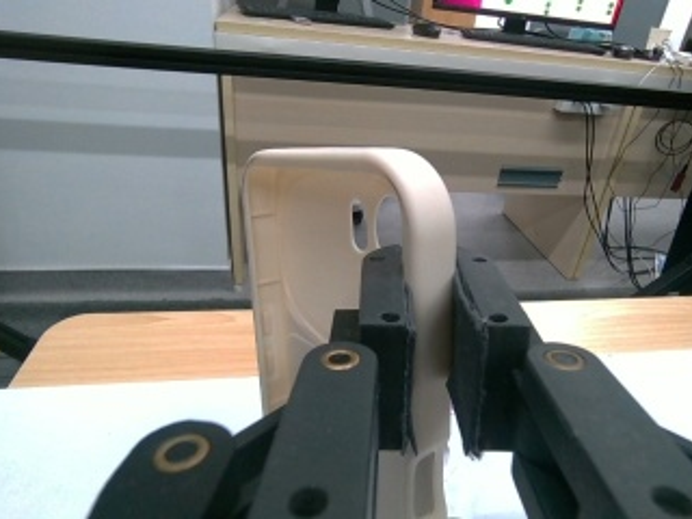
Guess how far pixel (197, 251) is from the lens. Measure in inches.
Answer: approx. 55 in
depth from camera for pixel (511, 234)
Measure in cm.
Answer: approx. 195 cm
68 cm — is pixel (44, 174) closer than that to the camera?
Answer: no
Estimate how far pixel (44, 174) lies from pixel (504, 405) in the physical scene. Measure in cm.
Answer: approx. 140 cm
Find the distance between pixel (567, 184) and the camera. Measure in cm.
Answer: approx. 148 cm
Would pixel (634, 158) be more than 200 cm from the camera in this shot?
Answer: no
